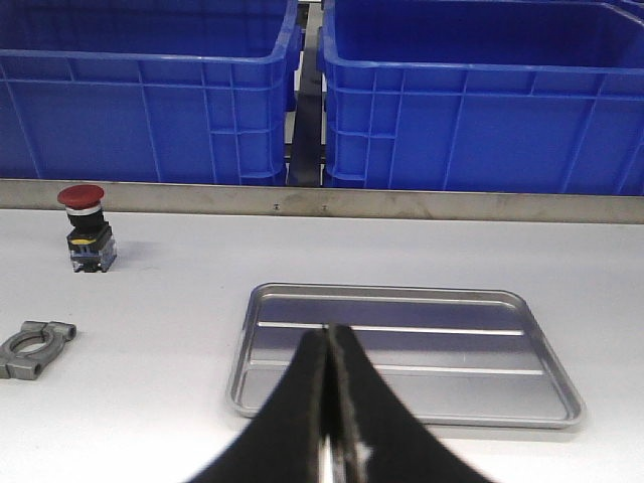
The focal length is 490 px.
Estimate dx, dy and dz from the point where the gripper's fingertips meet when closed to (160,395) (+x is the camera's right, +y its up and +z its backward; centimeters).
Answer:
(-11.1, -8.2, -22.5)

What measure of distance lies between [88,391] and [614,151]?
56.0 centimetres

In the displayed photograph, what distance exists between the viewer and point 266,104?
1.730ft

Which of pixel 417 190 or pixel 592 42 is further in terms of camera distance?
pixel 592 42

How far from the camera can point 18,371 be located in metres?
0.347

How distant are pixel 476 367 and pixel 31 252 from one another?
43.6 cm

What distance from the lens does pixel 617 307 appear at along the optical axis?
447 mm

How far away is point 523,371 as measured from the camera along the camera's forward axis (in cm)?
36.7

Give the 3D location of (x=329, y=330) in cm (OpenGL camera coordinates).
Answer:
(0.2, -2.2, -11.0)

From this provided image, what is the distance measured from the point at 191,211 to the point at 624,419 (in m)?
0.465

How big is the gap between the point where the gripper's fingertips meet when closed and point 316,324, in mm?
296

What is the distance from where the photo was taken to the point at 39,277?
18.31 inches

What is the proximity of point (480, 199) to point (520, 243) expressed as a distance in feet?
0.227

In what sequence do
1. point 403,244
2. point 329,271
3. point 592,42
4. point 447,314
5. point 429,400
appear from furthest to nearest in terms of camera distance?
point 592,42 > point 403,244 > point 329,271 > point 447,314 > point 429,400

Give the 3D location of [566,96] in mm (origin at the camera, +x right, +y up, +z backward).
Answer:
(252, 137, -510)

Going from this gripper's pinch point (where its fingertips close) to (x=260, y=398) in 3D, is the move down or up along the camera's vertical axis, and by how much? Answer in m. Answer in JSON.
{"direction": "down", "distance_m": 0.082}

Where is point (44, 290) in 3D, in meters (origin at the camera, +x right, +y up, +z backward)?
(-0.245, -0.054, -0.448)

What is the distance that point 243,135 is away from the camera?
0.547 m

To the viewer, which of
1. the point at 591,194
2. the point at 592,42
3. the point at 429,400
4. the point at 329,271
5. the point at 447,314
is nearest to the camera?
the point at 429,400

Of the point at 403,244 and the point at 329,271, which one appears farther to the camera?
the point at 403,244

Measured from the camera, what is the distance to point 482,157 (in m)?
0.560

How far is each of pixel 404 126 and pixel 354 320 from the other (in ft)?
0.766

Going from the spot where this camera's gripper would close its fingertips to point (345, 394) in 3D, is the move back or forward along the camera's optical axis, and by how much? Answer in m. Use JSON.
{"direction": "back", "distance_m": 0.033}

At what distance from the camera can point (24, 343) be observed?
0.377m

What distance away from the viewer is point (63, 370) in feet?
1.181

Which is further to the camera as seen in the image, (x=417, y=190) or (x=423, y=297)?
(x=417, y=190)

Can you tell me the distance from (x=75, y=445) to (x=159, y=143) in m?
0.340
